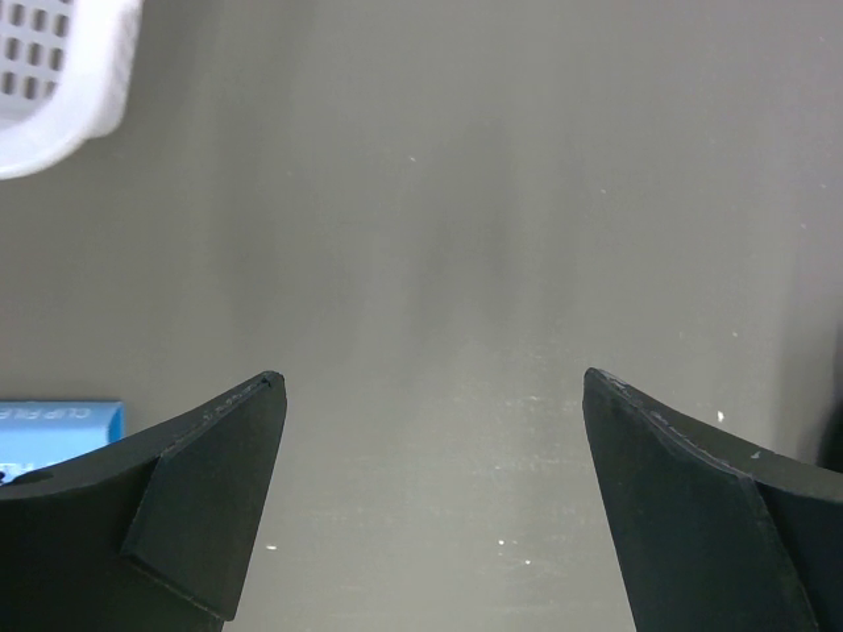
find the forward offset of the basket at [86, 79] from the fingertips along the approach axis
Looks like 7.7 centimetres.
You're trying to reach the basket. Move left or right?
Left for the basket.
